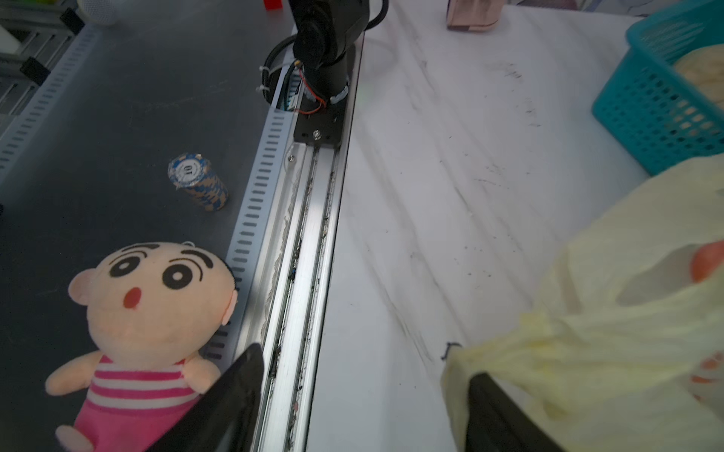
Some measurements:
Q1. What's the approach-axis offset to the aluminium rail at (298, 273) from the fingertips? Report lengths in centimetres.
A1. approx. 18.3 cm

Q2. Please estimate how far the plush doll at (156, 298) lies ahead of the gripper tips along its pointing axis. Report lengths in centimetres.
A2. approx. 9.2 cm

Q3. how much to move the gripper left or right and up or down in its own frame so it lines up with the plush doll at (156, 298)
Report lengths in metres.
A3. left: 0.162 m, down: 0.059 m

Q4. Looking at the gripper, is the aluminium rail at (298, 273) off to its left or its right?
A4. left

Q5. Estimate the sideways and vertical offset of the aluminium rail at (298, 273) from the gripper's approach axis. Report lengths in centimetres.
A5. left: 7.0 cm, down: 10.6 cm

